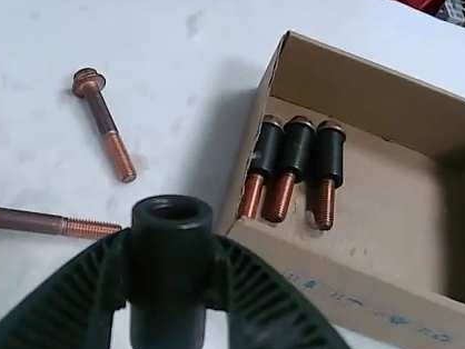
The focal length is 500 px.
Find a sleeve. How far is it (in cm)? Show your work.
Location: (169, 272)
Edge pixels: (132, 278), (212, 279)
Span in the image = √((212 - 132)² + (279 - 278)²) = 80 px
Physical span ≈ 1.9 cm
Depth = focal length · physical span / span in the image = 500 · 1.9 / 80 = 11.9 cm
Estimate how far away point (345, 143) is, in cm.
32.0
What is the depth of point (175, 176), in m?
0.28
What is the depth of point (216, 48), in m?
0.35
